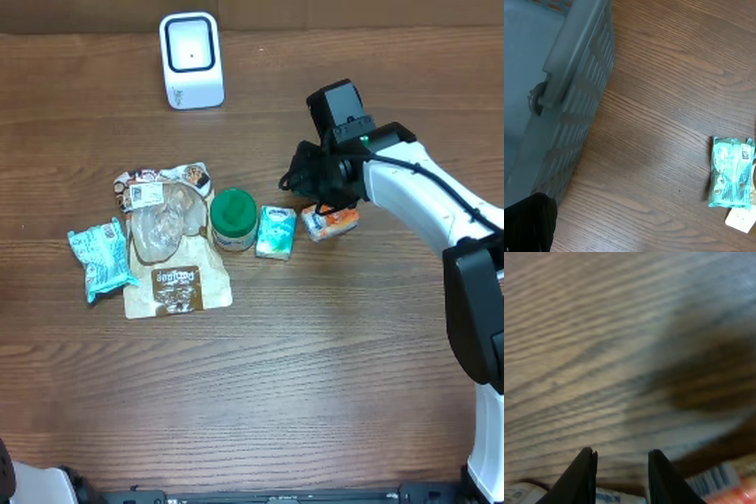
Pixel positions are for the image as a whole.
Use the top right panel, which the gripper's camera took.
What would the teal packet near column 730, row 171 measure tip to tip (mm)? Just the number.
117
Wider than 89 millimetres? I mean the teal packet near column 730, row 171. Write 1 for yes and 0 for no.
0
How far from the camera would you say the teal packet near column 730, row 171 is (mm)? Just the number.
389
